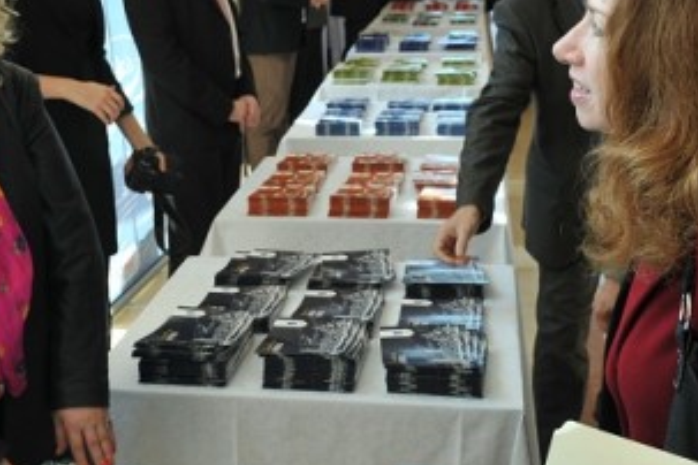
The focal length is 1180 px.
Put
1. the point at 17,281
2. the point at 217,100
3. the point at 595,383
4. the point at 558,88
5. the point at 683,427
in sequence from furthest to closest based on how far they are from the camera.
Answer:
1. the point at 217,100
2. the point at 558,88
3. the point at 595,383
4. the point at 17,281
5. the point at 683,427

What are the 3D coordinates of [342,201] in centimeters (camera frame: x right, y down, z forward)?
(-2, -8, 310)

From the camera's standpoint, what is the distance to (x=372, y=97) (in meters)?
4.81

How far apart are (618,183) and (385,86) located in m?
3.66

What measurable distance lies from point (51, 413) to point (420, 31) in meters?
5.91

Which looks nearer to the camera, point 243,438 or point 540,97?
point 243,438

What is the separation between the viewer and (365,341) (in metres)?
2.16

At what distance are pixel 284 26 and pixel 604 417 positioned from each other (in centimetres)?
459

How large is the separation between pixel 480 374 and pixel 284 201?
47.2 inches

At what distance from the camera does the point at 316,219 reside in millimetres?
3047

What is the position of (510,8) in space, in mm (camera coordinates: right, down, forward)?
(385, -540, 2847)

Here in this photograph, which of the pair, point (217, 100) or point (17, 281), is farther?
point (217, 100)

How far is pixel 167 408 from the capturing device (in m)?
2.05

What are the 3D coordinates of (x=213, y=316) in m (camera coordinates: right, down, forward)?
(-0.25, 0.16, 2.21)

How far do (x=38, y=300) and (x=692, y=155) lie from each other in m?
1.10

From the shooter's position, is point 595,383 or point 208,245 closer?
point 595,383

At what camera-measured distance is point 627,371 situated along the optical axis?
143cm

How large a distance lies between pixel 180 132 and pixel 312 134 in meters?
0.46

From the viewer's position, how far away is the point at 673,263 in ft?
4.23

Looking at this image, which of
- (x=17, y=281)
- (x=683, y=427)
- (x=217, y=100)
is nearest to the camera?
(x=683, y=427)

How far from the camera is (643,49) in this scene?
1.35 metres

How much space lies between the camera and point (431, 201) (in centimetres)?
310

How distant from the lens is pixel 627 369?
4.68ft
